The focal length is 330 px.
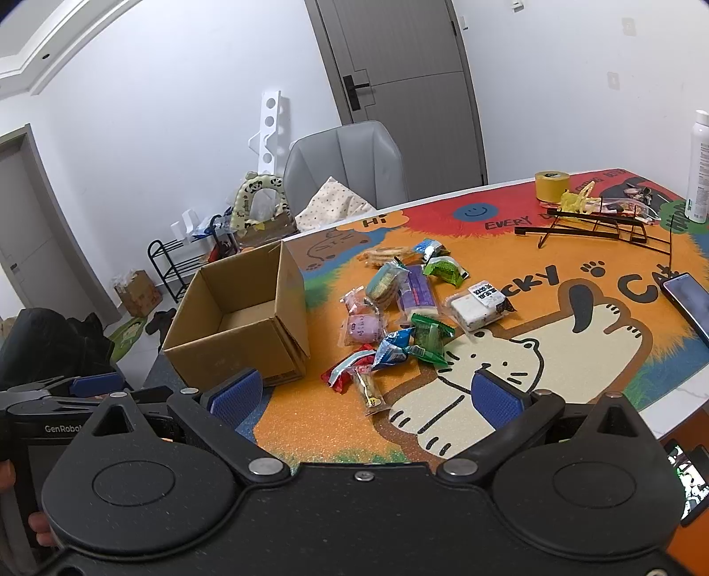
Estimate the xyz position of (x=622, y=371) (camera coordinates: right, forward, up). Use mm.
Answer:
(273, 264, -84)

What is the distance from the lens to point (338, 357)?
0.407 m

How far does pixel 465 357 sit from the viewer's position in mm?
354

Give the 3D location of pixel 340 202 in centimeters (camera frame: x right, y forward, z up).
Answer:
(-8.6, 120.8, 33.7)

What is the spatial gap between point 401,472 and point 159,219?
2.655 m

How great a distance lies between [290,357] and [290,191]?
980 mm

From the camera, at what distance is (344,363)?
36.9 cm

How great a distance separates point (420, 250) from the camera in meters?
0.518

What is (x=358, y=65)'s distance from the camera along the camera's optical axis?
1.677 metres

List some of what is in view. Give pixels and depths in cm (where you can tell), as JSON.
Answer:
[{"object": "white spray bottle", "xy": [700, 168]}, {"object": "white cake pack", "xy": [479, 305], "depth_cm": 38.0}, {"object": "colourful cat-print table mat", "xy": [575, 337], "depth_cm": 32.3}, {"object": "phone", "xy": [688, 301]}, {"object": "yellow tape roll", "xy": [552, 186], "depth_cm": 57.3}, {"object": "black wire rack", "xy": [594, 223]}]

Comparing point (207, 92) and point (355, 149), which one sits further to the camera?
point (207, 92)

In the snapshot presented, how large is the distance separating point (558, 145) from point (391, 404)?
50.42 inches

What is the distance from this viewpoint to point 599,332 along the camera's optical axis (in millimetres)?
314

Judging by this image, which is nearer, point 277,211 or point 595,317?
point 595,317

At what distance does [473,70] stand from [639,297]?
6.191 ft

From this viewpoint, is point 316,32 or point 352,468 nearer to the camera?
point 352,468

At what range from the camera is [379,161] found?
45.62 inches

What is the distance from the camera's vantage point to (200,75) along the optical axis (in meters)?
1.597
